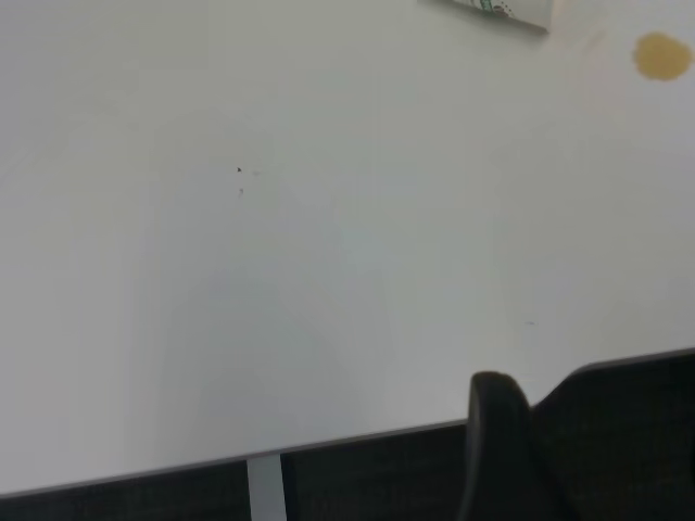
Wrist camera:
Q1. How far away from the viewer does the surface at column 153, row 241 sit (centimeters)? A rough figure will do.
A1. 54 cm.

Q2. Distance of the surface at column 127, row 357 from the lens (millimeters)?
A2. 503 mm.

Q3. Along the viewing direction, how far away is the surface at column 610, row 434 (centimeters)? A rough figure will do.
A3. 135 cm.

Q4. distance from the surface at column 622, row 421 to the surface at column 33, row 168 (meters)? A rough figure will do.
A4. 1.20 m.

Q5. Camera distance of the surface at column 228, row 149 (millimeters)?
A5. 579 mm.

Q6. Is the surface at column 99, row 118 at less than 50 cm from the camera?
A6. No.

